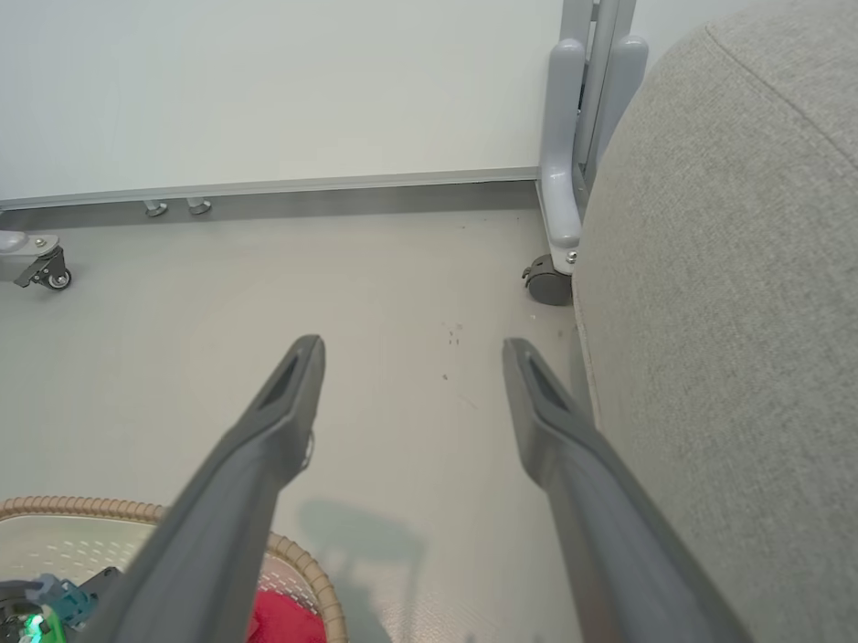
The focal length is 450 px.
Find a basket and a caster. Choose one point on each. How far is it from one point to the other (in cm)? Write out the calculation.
Basket: at (65, 536), depth ≈ 30.5 cm
Caster: at (548, 283), depth ≈ 53.5 cm
Difference in the image plane ≈ 45.4 cm
Depth difference = 53.5 − 30.5 = 23.0 cm
Straight-line distance = √(difference in the image plane² + depth difference²) = √(45.4² + 23.0²) = 50.9 cm
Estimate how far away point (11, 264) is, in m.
0.744
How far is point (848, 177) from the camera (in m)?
0.146
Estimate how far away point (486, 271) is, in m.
0.605
